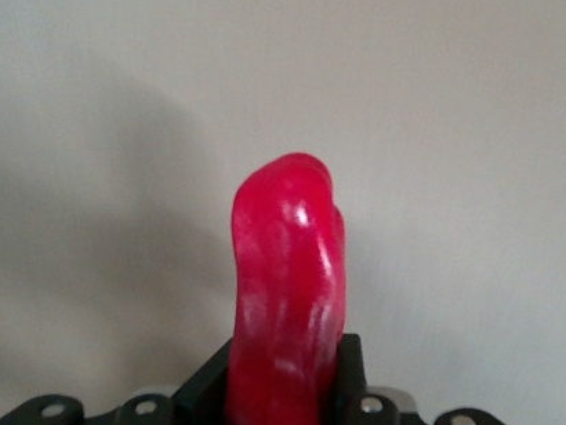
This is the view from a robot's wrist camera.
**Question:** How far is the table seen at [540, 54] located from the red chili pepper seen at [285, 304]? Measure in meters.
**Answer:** The red chili pepper seen at [285, 304] lies at a distance from the table seen at [540, 54] of about 0.181 m.

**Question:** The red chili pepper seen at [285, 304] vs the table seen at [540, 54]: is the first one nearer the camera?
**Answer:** Yes

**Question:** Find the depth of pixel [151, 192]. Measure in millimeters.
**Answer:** In this image, the depth of pixel [151, 192] is roughly 198 mm.

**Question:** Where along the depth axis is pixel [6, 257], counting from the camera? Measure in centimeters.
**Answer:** The distance from the camera to pixel [6, 257] is 19.1 cm.

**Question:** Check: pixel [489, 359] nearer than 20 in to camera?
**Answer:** Yes

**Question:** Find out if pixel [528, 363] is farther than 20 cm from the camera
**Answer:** Yes

